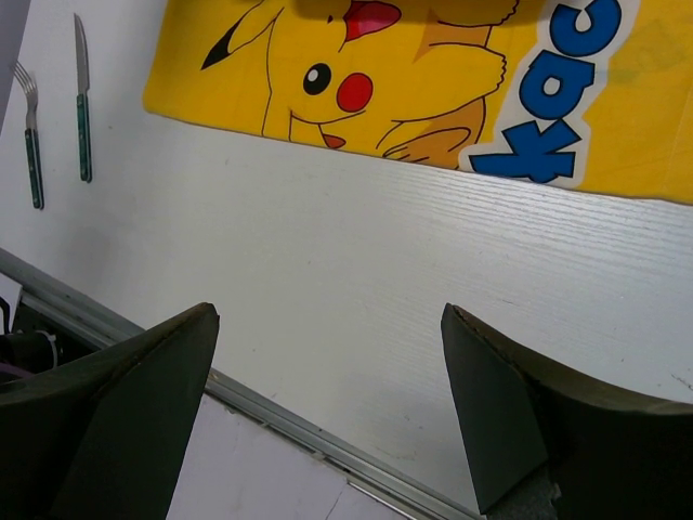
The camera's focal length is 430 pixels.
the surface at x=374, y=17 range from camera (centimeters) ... 36.8
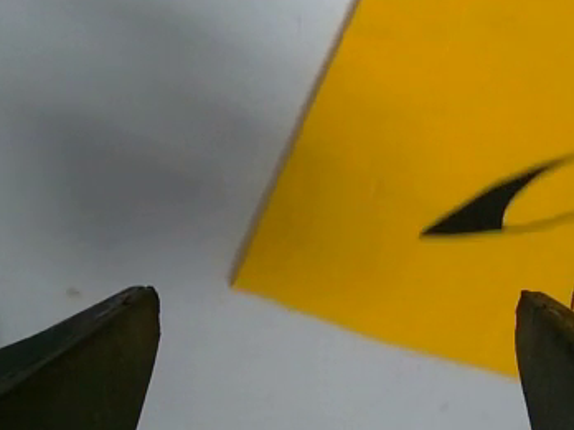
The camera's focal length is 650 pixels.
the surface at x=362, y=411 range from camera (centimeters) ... 34.0
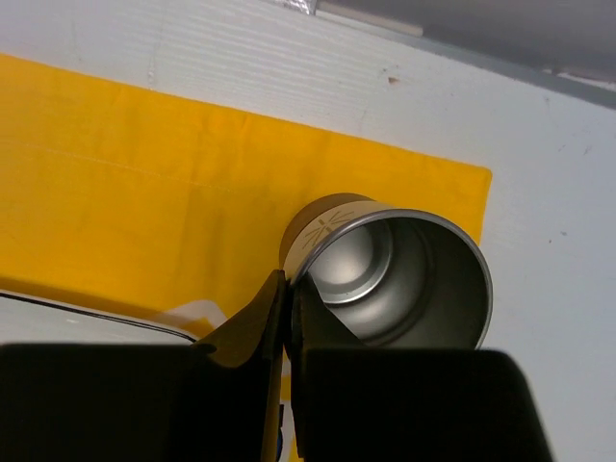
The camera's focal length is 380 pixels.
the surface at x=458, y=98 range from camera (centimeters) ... 22.0
